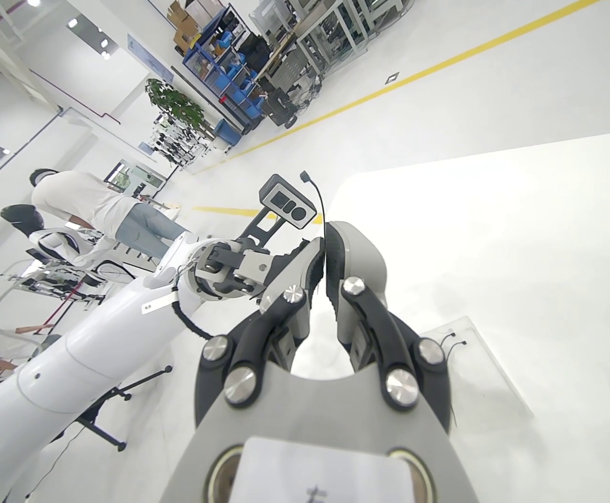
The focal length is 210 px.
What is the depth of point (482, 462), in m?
0.21
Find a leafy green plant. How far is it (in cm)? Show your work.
Pixel: (164, 96)
Edges: (169, 114), (182, 93)
Size in pixels = sqrt((182 - 169)^2 + (114 - 93)^2) = 25 px
True size: about 53.5 cm
Depth = focal length * true size / size in pixels = 210 * 53.5 / 25 = 449.4 cm
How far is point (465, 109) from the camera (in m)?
1.42
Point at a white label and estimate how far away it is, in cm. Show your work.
Pixel: (276, 470)
Edges: (238, 470), (409, 470)
Size in pixels = 409 - 238 = 171 px
True size: about 3.7 cm
Depth = focal length * true size / size in pixels = 210 * 3.7 / 171 = 4.5 cm
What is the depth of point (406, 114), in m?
1.78
